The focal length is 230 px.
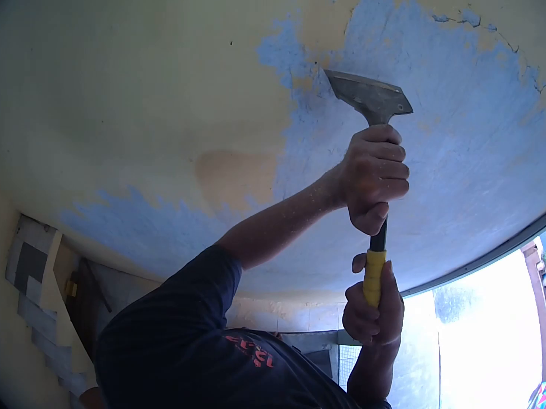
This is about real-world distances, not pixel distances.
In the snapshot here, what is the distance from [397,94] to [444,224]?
53.1 cm

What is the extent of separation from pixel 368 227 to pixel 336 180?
80mm

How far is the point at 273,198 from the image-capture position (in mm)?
453

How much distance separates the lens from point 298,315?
2122 mm

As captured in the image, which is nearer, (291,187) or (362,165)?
(362,165)

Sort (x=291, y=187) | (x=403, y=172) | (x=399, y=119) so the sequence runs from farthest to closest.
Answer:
(x=291, y=187), (x=399, y=119), (x=403, y=172)

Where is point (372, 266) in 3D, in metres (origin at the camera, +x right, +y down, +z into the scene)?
(0.109, 0.070, 0.229)

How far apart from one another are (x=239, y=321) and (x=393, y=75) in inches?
91.38

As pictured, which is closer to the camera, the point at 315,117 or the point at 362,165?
the point at 362,165

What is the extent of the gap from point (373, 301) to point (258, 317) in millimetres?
2172

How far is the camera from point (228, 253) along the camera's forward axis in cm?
34.8

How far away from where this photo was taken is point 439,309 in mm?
2530

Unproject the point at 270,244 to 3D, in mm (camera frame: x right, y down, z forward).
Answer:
(-4, 60, 340)

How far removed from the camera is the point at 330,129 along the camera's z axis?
29.5 cm

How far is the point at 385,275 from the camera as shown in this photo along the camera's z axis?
0.221 metres

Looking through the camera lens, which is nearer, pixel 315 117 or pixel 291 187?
pixel 315 117

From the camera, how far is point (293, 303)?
217.2 centimetres

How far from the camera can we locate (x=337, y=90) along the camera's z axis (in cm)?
21.8

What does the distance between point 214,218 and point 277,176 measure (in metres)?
0.241

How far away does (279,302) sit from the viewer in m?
2.196

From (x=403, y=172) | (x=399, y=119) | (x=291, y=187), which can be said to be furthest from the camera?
(x=291, y=187)

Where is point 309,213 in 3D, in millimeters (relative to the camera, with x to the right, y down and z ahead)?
(48, 12, 300)

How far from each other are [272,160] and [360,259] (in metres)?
0.207
